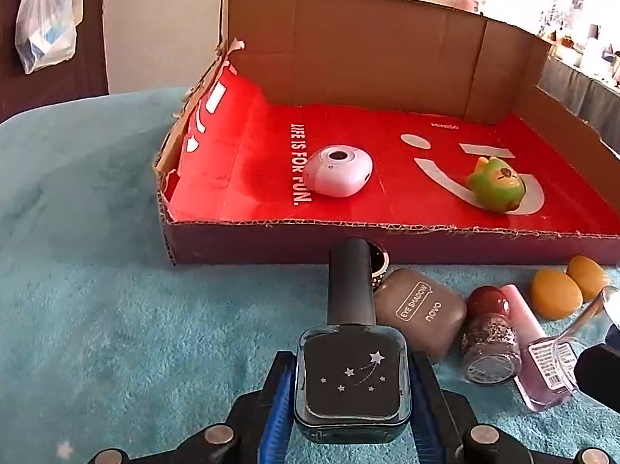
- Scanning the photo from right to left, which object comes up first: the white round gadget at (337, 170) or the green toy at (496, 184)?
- The green toy.
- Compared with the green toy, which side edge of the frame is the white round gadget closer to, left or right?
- Left.
